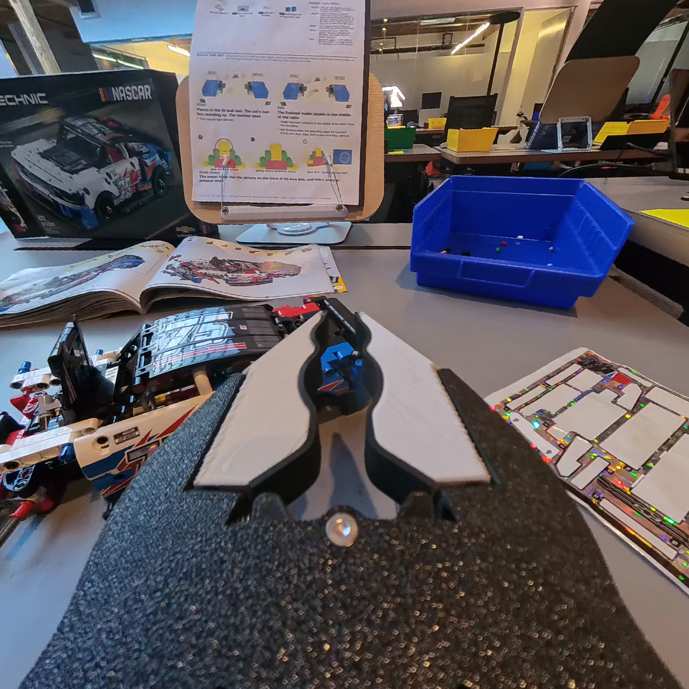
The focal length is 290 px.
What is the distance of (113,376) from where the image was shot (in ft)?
0.658

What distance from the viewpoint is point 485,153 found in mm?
1543

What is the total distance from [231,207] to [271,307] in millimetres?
315

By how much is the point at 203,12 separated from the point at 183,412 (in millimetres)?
681

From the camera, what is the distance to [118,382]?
20.0 centimetres

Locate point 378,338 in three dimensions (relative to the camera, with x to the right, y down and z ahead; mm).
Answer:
(13, -2, 114)

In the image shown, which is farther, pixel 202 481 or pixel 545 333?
pixel 545 333

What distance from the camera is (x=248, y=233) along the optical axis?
626 millimetres

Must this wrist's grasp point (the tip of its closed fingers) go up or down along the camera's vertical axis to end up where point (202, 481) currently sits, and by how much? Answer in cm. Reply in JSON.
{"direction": "down", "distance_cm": 4.4}

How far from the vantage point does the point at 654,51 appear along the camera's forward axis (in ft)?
13.958

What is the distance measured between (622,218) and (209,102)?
0.599 m

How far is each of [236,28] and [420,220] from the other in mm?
465

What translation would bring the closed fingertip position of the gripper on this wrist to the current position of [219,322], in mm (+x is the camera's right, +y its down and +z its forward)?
(-94, -2, 64)

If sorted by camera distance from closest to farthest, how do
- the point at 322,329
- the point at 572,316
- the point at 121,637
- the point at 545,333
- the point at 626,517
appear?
the point at 121,637 < the point at 322,329 < the point at 626,517 < the point at 545,333 < the point at 572,316

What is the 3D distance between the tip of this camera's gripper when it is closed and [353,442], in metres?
0.103

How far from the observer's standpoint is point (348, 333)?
239 mm

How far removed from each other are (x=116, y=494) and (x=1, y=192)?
81.7 cm

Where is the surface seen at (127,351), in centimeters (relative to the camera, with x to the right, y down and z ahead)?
(-16.1, 0.5, 21.5)

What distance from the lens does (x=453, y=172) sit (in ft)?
5.625

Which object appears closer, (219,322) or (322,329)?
(322,329)

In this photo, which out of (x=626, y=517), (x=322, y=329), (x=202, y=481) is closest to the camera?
(x=202, y=481)

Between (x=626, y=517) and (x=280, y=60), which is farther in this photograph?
(x=280, y=60)

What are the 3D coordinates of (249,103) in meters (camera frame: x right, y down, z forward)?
(-0.155, -0.396, 0.474)

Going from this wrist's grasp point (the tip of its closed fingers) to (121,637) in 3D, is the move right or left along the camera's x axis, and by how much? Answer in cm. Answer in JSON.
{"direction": "left", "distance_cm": 3.0}

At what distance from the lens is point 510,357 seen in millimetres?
280

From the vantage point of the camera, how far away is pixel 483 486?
0.063 meters

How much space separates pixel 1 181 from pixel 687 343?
1123mm
